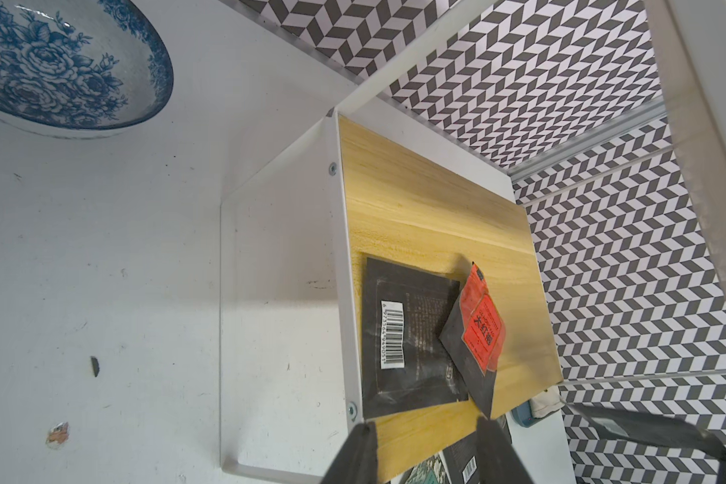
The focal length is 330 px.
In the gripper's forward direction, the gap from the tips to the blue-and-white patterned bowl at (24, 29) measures 0.186 metres.
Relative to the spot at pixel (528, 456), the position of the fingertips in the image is higher.
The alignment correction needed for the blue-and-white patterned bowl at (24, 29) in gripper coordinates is 0.246 metres to the left and 0.102 metres up.
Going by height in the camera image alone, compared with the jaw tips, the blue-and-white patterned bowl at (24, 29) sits higher.
